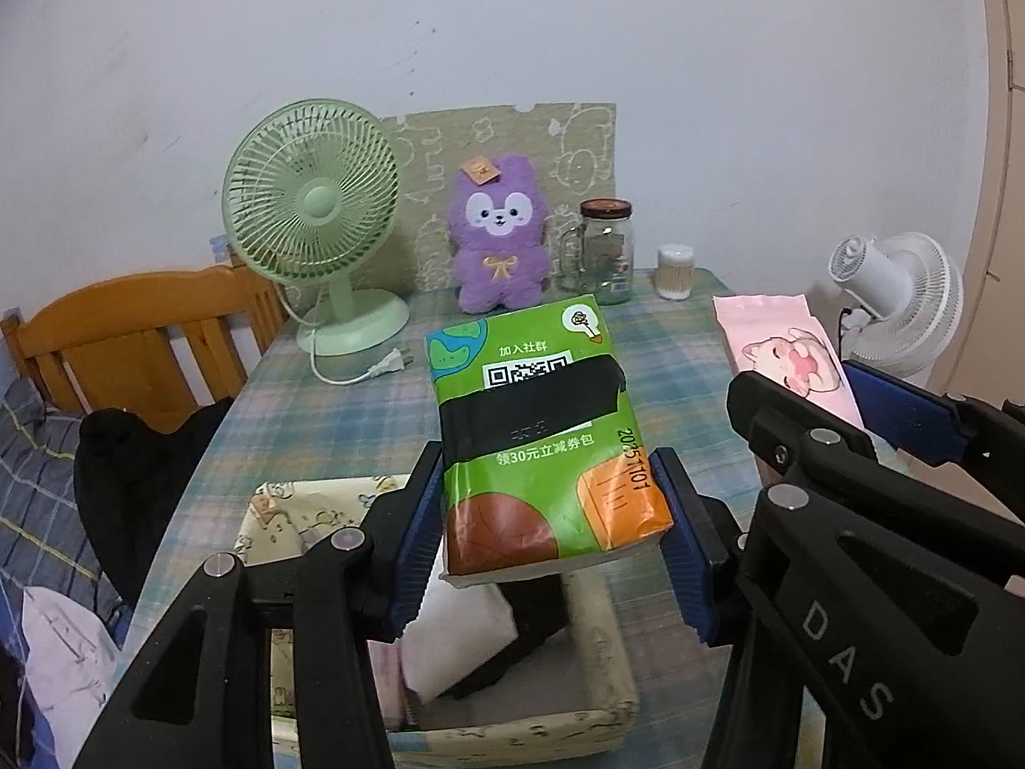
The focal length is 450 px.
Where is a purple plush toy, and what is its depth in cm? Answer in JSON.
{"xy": [502, 261], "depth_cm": 60.2}
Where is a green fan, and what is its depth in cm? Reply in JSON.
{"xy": [310, 191], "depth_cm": 41.2}
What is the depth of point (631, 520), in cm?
9.1
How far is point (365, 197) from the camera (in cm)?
46.3
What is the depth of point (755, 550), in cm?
6.1
